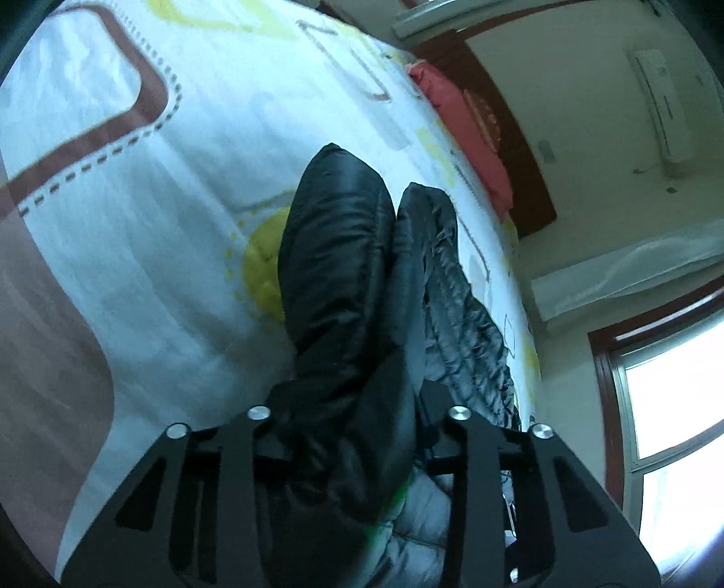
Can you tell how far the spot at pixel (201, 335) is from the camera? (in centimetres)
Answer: roughly 11.1 cm
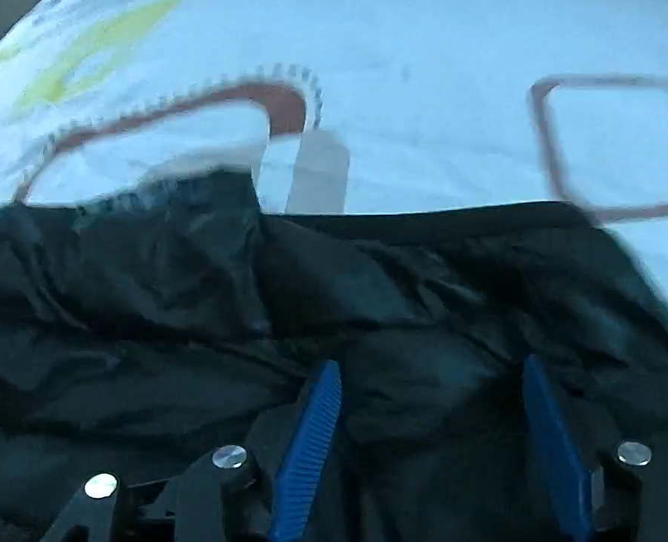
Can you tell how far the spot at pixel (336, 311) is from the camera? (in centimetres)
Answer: roughly 14.3 cm
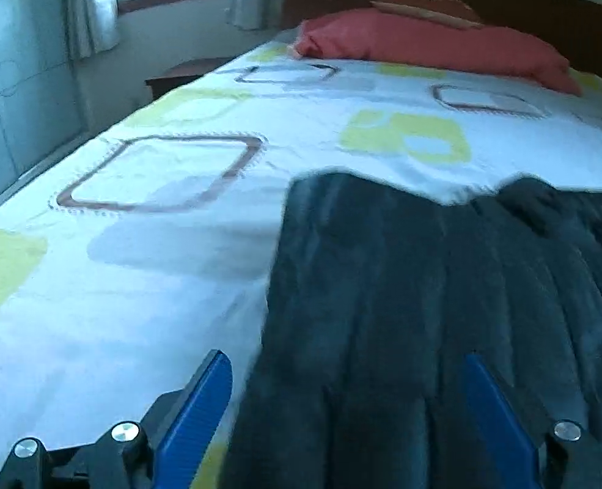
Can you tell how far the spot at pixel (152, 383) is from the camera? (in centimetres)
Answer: roughly 19.6 cm
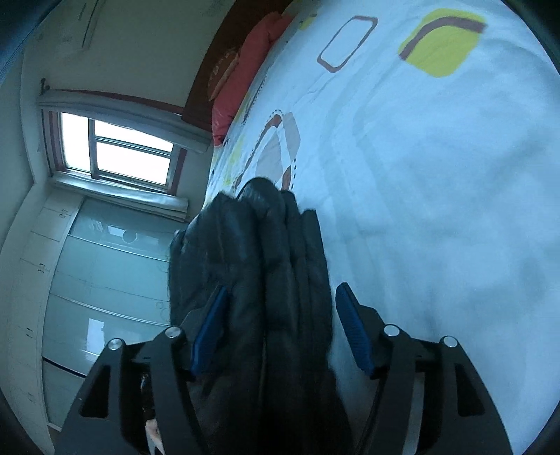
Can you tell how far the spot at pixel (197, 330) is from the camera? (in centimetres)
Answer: roughly 8.0 cm
